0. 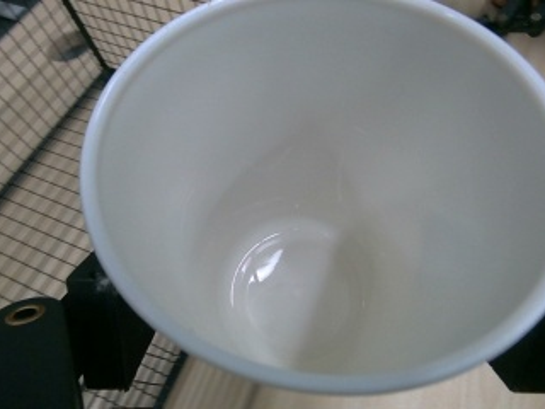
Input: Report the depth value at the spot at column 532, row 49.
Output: about 34.5 centimeters
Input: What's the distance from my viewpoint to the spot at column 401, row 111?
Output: about 7.1 centimeters
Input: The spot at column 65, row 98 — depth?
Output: about 35.5 centimeters
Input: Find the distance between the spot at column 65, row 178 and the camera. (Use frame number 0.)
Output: about 30.9 centimeters
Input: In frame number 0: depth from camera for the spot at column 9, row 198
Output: about 30.0 centimeters
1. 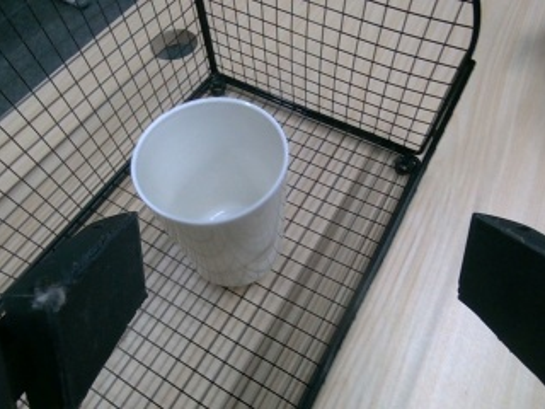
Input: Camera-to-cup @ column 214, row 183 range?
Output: about 24.7 centimeters
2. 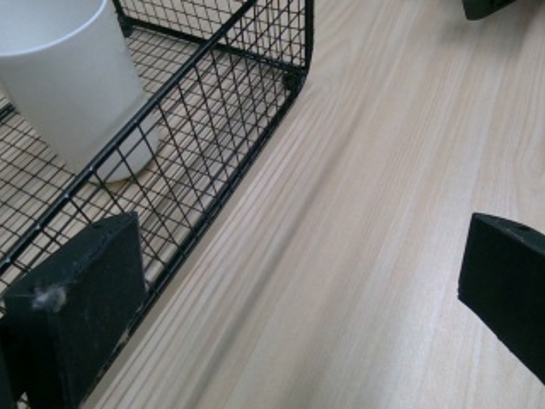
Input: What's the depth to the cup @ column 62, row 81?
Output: about 17.2 centimeters
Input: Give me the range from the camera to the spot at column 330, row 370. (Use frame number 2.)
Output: about 18.7 centimeters
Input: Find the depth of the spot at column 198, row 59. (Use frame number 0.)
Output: about 6.1 centimeters
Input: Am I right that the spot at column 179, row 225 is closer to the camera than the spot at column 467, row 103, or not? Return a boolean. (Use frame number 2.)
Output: true
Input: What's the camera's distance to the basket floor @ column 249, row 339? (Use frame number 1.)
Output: about 23.4 centimeters
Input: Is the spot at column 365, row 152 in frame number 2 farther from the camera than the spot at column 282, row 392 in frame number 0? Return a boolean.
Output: true
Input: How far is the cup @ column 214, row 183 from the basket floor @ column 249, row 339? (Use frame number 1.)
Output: about 10.4 centimeters
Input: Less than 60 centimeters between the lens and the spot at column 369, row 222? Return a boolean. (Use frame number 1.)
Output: true
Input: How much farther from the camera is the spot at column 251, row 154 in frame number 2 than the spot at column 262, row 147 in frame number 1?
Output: 5.4 centimeters
